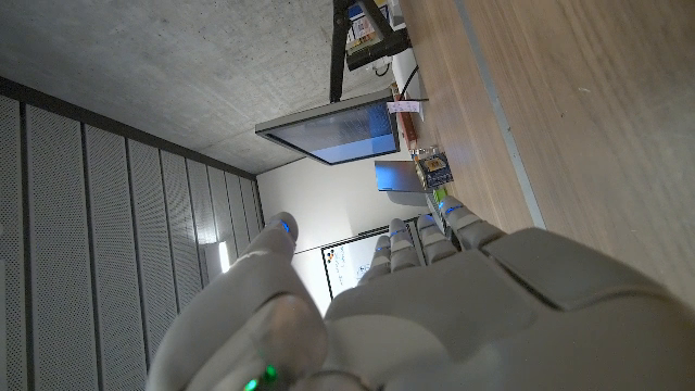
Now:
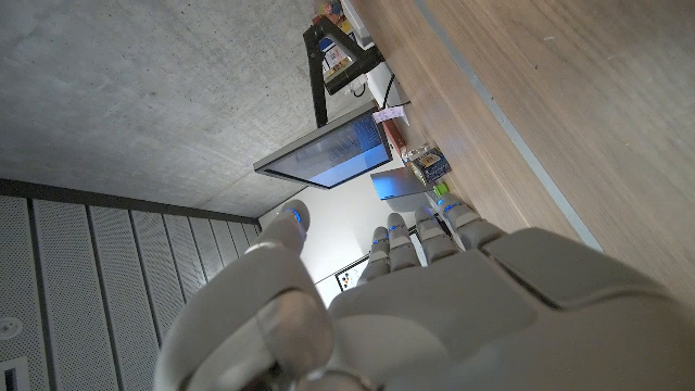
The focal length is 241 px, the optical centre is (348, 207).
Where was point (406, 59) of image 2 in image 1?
[433, 54]
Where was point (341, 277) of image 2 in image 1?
[326, 252]
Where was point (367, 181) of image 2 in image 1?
[370, 167]
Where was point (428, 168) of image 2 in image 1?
[431, 173]
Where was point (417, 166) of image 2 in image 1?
[421, 168]
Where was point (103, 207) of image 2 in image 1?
[100, 129]
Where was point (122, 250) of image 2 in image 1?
[113, 177]
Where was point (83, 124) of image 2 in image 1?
[85, 36]
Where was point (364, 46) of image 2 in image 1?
[394, 25]
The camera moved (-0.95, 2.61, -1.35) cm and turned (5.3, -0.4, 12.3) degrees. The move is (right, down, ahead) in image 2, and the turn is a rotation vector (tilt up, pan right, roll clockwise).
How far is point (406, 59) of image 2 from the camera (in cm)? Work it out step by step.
Match in image 1: (433, 54)
Lens distortion: small, but non-square pixels can throw off triangulation
Estimated depth ~ 45.6 cm
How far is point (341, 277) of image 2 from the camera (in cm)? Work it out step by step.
Match in image 1: (326, 252)
Lens distortion: small
Corrected for the turn = (326, 252) rotated by (-5.3, 0.4, -12.3) degrees = (340, 279)
Parallax in y = 279 - 277 = 2 px, too small to triangulate
Estimated depth ~ 210.6 cm
